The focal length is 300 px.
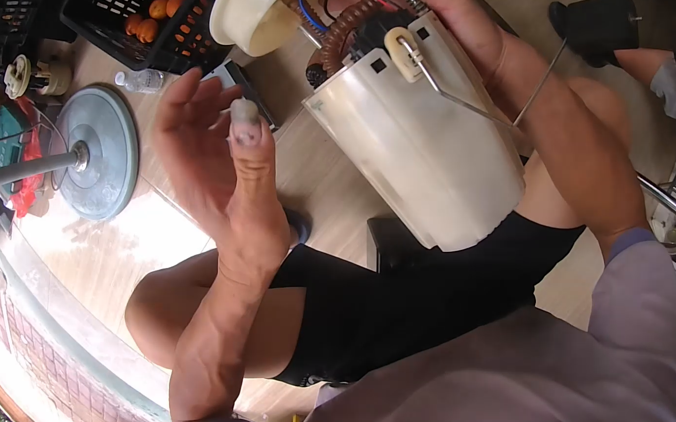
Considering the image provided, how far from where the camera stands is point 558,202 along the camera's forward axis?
0.285 meters

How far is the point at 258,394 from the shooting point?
0.940m

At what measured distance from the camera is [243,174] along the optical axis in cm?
15.2

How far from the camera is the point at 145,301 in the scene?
0.982ft

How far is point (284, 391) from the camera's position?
0.922 metres

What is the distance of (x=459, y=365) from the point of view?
12.85 inches

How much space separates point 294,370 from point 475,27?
0.451 meters

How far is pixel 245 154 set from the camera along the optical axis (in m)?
0.145

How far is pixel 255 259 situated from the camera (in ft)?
0.628

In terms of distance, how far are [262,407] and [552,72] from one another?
1.217 meters

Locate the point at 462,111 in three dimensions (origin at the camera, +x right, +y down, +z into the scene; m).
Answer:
(0.064, -0.051, 0.139)

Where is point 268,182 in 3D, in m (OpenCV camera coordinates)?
(-0.038, -0.015, 0.160)

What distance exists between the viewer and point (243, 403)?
0.946 meters

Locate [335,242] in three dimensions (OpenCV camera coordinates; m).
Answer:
(-0.006, 0.080, 0.758)
